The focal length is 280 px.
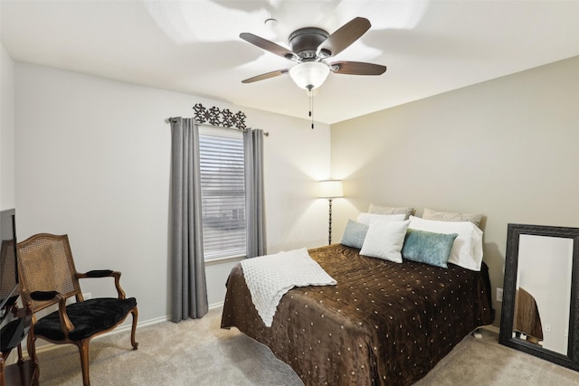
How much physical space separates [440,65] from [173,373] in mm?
3395

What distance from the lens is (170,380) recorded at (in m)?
2.10

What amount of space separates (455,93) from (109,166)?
147 inches

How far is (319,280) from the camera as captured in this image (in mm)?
2197

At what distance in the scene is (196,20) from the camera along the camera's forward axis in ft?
5.98

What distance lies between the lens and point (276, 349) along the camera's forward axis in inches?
83.6

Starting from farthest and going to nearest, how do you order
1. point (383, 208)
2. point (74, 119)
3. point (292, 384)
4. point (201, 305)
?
point (383, 208) > point (201, 305) > point (74, 119) > point (292, 384)

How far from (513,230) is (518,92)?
1.31 m

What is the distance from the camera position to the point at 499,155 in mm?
2811

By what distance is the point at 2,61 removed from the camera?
2.04 meters

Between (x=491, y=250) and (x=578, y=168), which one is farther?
(x=491, y=250)

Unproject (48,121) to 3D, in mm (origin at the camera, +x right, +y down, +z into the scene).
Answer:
(-2130, -631, 2486)

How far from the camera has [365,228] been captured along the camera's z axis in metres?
3.34

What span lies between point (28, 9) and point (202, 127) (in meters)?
1.76

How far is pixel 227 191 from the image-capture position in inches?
141

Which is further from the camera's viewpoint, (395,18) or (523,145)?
(523,145)

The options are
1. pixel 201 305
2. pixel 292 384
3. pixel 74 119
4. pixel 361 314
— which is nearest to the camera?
pixel 361 314

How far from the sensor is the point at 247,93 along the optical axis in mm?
3199

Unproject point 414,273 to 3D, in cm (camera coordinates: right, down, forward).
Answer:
(108, 69, 243)

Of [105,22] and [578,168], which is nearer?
[105,22]

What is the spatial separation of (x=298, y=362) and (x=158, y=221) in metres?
2.05

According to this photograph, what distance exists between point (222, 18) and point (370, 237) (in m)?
2.40

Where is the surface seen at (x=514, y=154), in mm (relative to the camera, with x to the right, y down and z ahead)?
(2169, -375, 2715)
